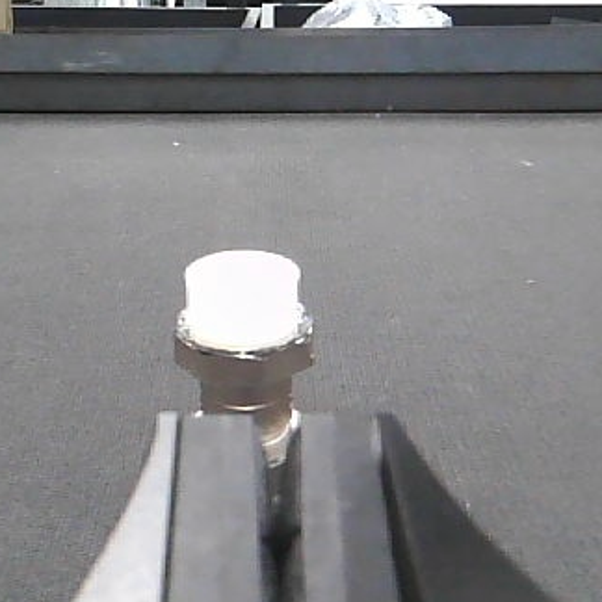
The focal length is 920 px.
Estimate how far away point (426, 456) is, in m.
0.40
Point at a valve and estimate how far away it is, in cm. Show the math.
Pixel: (242, 339)
Endpoints: (175, 358), (313, 358)
Span in pixels = 313 - 175 = 138 px
Real span: about 4.2 cm
Distance = focal length * real span / span in pixels = 920 * 4.2 / 138 = 28.0 cm
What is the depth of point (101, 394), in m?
0.45
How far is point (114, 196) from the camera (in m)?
0.72
